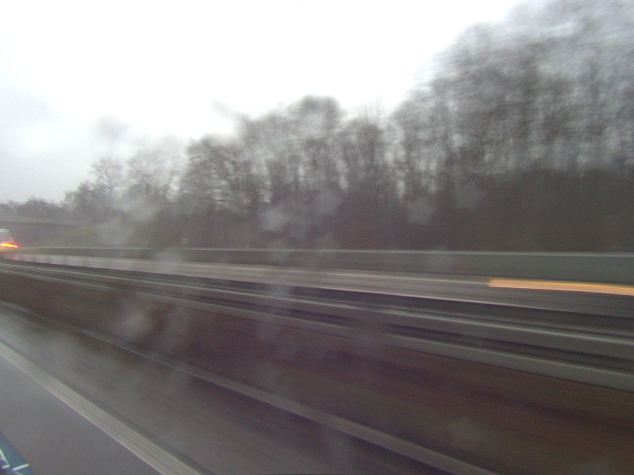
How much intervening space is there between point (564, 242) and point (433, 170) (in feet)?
116

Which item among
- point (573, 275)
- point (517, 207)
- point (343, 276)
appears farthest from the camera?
point (517, 207)

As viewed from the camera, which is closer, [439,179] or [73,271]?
[73,271]

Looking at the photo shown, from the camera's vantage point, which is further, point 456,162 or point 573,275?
point 456,162

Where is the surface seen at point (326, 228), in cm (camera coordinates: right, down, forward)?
(10, -10, 426)

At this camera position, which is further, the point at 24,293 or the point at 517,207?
the point at 517,207

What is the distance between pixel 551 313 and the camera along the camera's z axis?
134 inches

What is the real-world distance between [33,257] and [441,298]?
1148 centimetres

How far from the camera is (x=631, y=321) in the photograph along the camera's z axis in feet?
10.3

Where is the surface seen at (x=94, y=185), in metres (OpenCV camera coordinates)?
(-2.18, -0.50, 3.78)

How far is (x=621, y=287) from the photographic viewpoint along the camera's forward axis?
274 cm

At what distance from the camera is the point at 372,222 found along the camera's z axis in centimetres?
381

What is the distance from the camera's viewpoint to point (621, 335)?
2.89 m

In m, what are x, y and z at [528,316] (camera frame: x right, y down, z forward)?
(1.65, 0.60, 3.16)

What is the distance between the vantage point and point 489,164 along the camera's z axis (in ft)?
128

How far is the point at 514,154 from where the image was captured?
120ft

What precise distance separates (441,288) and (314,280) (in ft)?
4.48

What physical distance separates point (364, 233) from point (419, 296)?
871 millimetres

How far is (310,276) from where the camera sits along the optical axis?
4.35 m

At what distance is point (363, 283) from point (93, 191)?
8.81 ft

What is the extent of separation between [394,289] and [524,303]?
1094 millimetres

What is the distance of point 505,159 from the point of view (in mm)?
37025

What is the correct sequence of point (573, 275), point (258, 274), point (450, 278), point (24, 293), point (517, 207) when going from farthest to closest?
1. point (517, 207)
2. point (24, 293)
3. point (258, 274)
4. point (450, 278)
5. point (573, 275)
